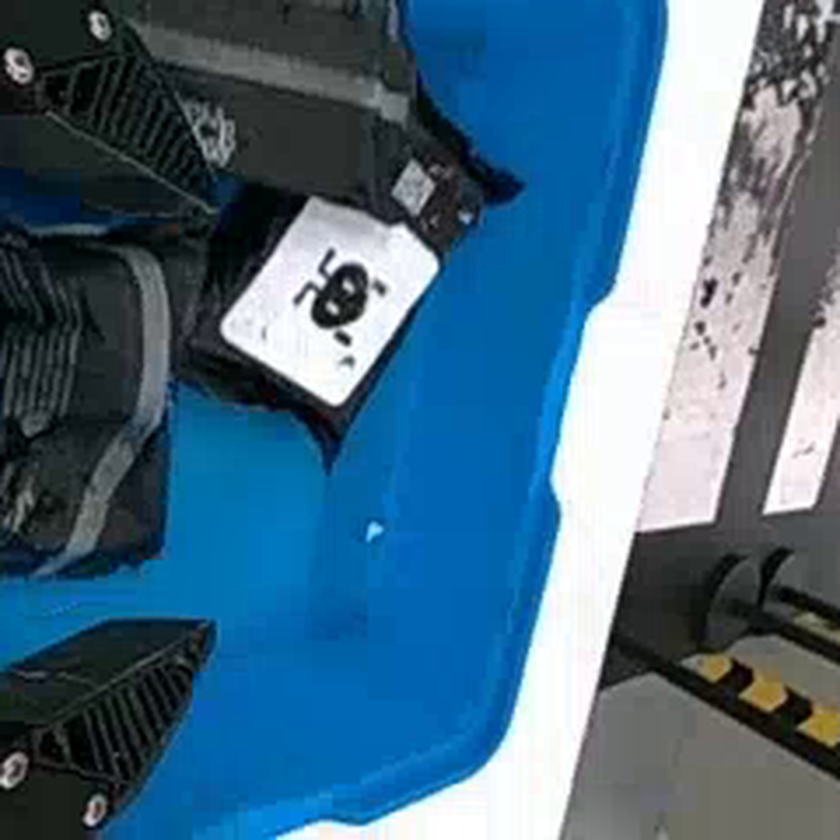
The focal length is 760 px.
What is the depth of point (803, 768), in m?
2.155
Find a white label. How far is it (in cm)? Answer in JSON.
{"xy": [320, 313], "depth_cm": 25.5}
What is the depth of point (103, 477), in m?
0.206
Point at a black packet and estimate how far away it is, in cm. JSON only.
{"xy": [36, 323], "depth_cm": 18.0}
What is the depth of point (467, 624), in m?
0.318
